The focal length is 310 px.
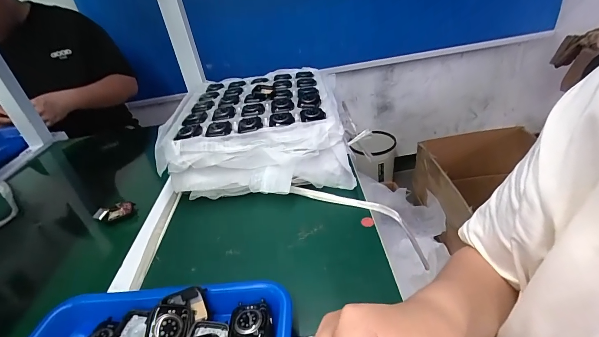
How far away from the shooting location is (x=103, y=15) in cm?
110.5

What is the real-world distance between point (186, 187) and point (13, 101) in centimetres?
59.6

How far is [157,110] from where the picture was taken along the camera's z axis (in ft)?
3.826

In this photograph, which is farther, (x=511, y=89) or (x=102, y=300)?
(x=511, y=89)

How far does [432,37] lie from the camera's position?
84.5cm

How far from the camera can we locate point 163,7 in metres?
0.645

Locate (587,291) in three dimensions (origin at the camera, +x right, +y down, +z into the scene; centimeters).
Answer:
(17.8, 7.6, 19.4)

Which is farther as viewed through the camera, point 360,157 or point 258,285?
point 360,157

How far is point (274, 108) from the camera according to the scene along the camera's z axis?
0.499 metres

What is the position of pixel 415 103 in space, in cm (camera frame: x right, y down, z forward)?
(45.5, -25.6, 122.9)

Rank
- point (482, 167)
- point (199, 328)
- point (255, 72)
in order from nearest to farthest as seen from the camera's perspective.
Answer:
point (199, 328) < point (482, 167) < point (255, 72)

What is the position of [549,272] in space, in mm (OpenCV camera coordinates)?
(173, 72, 218)

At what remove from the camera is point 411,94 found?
119.8cm

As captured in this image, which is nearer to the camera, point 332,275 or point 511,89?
point 332,275

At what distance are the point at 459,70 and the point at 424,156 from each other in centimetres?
49.6

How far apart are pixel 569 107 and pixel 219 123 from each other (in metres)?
0.410

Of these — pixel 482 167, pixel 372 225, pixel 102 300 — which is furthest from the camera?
pixel 482 167

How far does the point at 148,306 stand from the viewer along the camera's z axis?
0.313 m

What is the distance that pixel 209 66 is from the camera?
1.069 meters

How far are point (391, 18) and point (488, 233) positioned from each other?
20.76 inches

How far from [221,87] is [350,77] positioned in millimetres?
567

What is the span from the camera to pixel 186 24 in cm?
67.9

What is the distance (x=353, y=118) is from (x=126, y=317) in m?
1.031
